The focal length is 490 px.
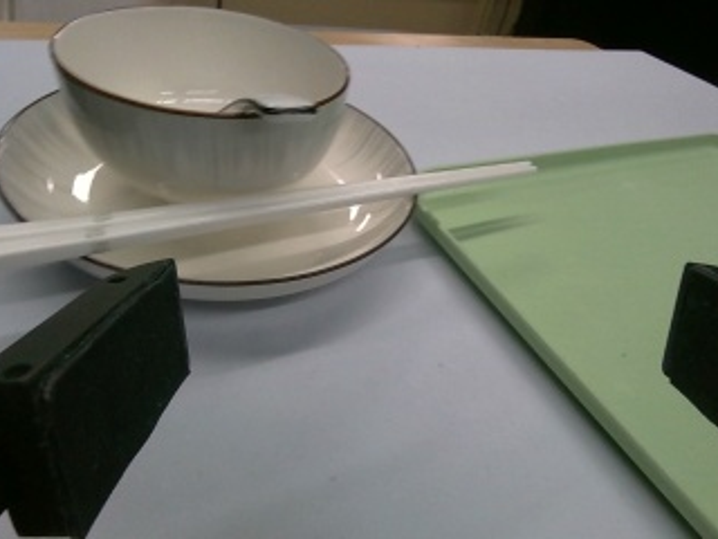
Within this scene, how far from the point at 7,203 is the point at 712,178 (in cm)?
45.6

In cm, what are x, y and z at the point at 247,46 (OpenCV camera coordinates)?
(-5.6, -11.2, 24.5)

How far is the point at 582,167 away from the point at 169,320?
0.339 metres

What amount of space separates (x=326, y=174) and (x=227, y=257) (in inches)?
3.46

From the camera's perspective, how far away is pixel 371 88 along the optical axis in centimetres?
38.9

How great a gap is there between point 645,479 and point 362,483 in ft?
0.343

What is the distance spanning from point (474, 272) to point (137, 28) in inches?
7.59

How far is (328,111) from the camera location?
0.192 m

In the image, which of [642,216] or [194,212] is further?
[642,216]

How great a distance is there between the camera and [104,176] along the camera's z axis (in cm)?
23.5

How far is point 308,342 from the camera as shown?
0.644ft

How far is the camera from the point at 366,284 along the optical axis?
0.740 ft

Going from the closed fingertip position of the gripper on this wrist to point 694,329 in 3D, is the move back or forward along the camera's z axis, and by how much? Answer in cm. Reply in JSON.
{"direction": "back", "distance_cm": 3.3}

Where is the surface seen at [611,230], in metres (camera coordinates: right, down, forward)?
(0.155, -0.024, 0.293)

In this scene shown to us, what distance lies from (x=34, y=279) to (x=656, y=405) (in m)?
0.261

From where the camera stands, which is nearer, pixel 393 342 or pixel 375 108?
pixel 393 342

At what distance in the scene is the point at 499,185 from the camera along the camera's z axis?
307 millimetres

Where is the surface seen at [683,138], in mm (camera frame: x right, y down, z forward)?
(275, -111, 401)

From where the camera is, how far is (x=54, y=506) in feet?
0.188

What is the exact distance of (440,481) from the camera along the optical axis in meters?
0.161

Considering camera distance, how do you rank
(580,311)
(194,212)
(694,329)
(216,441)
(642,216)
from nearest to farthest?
(694,329)
(216,441)
(194,212)
(580,311)
(642,216)

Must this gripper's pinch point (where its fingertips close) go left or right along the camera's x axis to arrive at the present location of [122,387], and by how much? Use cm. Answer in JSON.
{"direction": "left", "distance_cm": 4.7}

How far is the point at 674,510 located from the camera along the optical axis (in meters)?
0.165

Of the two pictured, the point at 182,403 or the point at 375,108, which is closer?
the point at 182,403

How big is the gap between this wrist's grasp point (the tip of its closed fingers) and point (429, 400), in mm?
84

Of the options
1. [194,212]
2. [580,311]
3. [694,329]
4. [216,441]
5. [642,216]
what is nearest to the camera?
[694,329]

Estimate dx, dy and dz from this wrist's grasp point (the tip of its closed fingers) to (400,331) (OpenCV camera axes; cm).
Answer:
(0.4, 1.9, 9.5)
